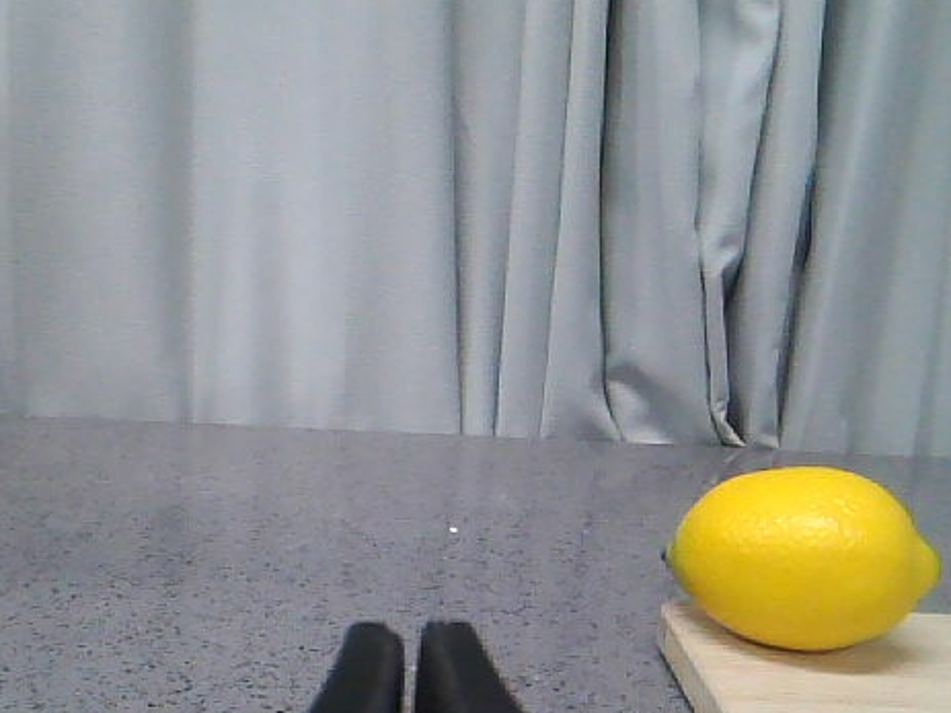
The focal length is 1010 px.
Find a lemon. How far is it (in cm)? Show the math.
Position in the image: (804, 557)
Opposite edges: (730, 632), (878, 483)
Apparent size = sqrt((878 - 730)^2 + (632 - 483)^2) = 210 px
True size: about 7.5 cm
Depth = focal length * true size / apparent size = 1010 * 7.5 / 210 = 36.1 cm
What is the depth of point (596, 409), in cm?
73.2
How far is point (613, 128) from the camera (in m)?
0.691
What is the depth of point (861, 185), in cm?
69.4
